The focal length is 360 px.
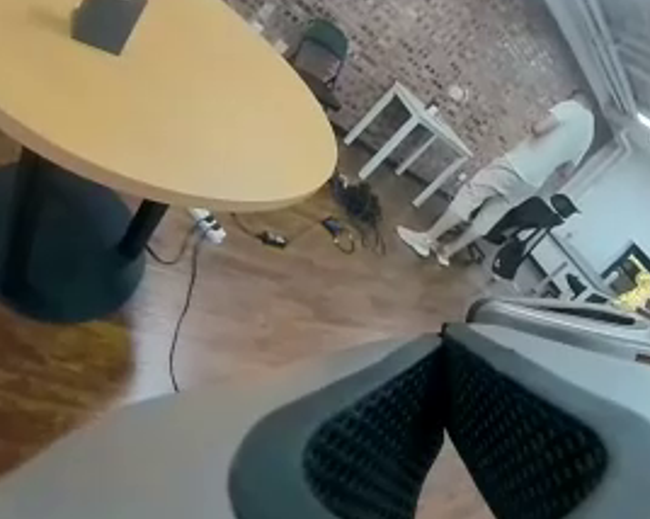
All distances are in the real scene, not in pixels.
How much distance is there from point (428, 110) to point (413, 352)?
3.035 metres

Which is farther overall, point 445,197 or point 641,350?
point 445,197

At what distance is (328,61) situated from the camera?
2397mm

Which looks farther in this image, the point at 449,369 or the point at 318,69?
the point at 318,69

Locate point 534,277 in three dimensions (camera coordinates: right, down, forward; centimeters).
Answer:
(233.1, 31.1, 378.3)

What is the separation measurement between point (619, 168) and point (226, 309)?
4723 mm

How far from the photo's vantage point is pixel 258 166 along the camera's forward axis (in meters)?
0.584

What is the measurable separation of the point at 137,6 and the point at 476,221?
2551 mm

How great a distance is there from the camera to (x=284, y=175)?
24.51 inches

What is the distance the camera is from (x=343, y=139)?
119.34 inches

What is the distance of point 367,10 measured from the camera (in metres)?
2.324

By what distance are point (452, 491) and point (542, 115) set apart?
12.470ft

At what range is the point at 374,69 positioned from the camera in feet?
8.893

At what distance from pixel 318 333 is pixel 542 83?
3.457 meters

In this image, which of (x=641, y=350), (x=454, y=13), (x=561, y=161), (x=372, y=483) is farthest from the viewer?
(x=454, y=13)

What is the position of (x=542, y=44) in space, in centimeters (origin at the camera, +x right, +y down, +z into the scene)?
(205.3, -204.7, 269.7)

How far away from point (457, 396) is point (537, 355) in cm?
2.9

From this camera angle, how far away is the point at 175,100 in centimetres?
53.9

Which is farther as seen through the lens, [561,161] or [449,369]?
[561,161]

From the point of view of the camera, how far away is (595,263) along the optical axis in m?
3.677

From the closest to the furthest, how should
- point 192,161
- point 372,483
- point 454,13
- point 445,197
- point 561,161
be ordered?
point 372,483 → point 192,161 → point 561,161 → point 454,13 → point 445,197

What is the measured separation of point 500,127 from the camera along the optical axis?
3.412 m

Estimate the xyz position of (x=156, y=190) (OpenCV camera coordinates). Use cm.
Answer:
(-19.5, -7.1, 42.4)
